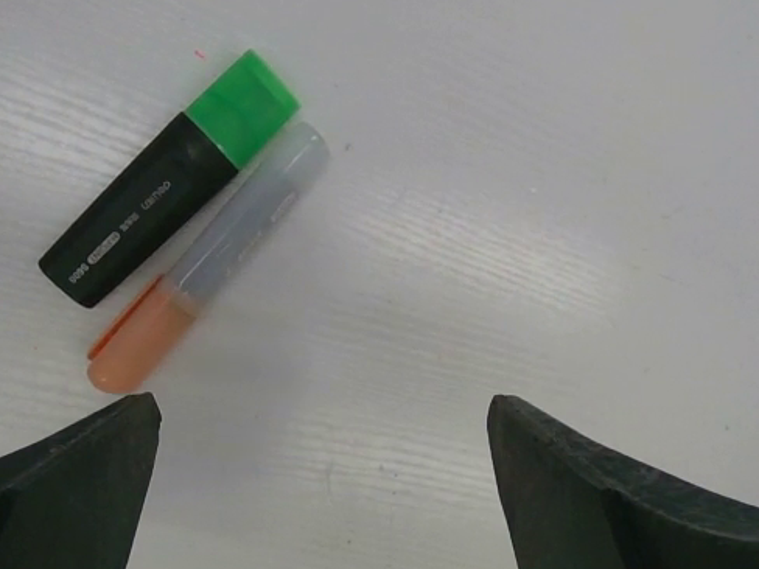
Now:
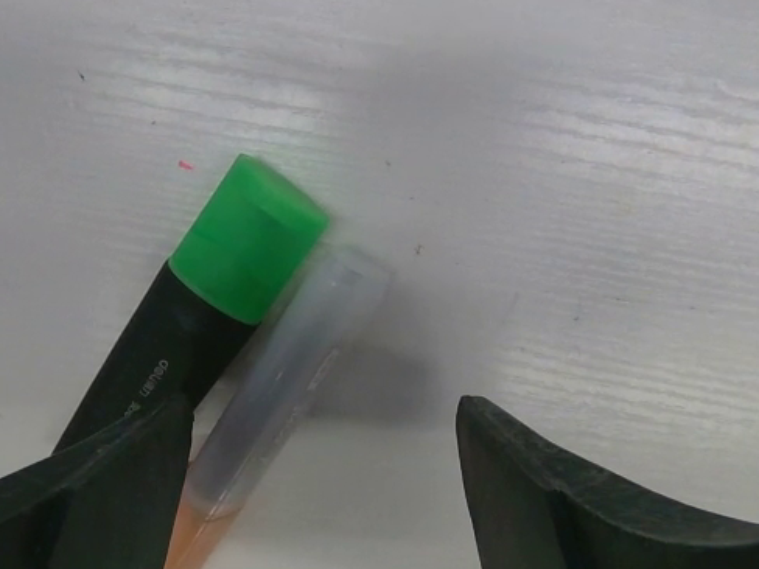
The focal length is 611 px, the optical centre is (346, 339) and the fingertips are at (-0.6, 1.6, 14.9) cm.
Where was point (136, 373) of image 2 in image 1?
[142, 189]
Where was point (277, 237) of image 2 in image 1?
[269, 105]
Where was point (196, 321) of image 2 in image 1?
[201, 154]
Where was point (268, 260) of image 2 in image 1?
[260, 120]
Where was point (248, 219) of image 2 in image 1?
[251, 89]
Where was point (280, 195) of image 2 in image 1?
[275, 77]
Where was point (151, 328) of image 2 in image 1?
[163, 156]
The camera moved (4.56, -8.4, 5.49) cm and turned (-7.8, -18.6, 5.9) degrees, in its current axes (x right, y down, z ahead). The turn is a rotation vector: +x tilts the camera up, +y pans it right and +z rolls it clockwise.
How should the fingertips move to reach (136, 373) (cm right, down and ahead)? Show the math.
In image 1: (142, 189)
Lens distortion: small
Corrected for the turn = (142, 189) rotated by (7.8, 18.6, -5.9) degrees = (325, 120)
Shift in y = 120 - 373 = -253 px
Pixels from centre = 120 - 339 = -219 px
Depth = (focal length · move down - pixels from centre · move ahead) / shift = (611 · (-8.4) - (-219) · 5.49) / (-253) = (-5132.4 - (-1202.31)) / (-253) = -3930.09 / (-253) = 15.5 cm
Right of the camera = (x - centre x) · depth / focal length = (136 - 346) · 15.5 / 611 = -5.3 cm
Down from the camera = (y - centre y) · depth / focal length = (373 - 339) · 15.5 / 611 = 0.9 cm
From the fingertips = (right, down, depth) - fingertips = (-5.3, 0.9, 15.5) - (-0.6, 1.6, 14.9) = (-4.7, -0.7, 0.6) cm
Between the fingers? maybe
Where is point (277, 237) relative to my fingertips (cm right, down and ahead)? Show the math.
In image 1: (269, 105)
Lens distortion: small
Corrected for the turn = (269, 105) rotated by (7.8, 18.6, -5.9) degrees = (441, 1)
Shift in y = 1 - 237 = -236 px
Pixels from centre = 1 - 339 = -338 px
Depth = (focal length · move down - pixels from centre · move ahead) / shift = (611 · (-8.4) - (-338) · 5.49) / (-236) = (-5132.4 - (-1855.62)) / (-236) = -3276.78 / (-236) = 13.9 cm
Right of the camera = (x - centre x) · depth / focal length = (277 - 346) · 13.9 / 611 = -1.6 cm
Down from the camera = (y - centre y) · depth / focal length = (237 - 339) · 13.9 / 611 = -2.3 cm
From the fingertips = (right, down, depth) - fingertips = (-1.6, -2.3, 13.9) - (-0.6, 1.6, 14.9) = (-1.0, -3.9, -1.0) cm
Between the fingers? no
